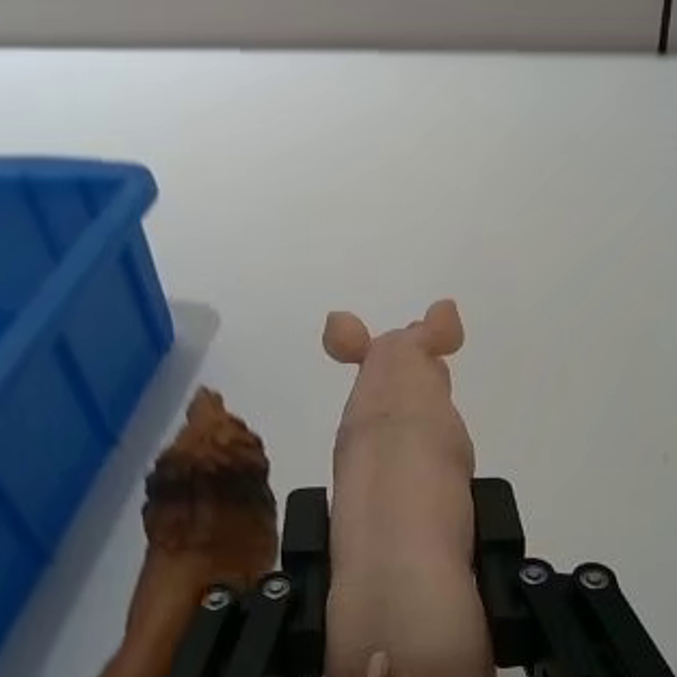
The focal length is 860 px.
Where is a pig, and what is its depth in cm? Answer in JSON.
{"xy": [405, 613], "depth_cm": 14.2}
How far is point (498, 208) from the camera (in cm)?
38.6
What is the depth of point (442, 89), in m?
0.476
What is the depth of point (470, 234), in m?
0.374
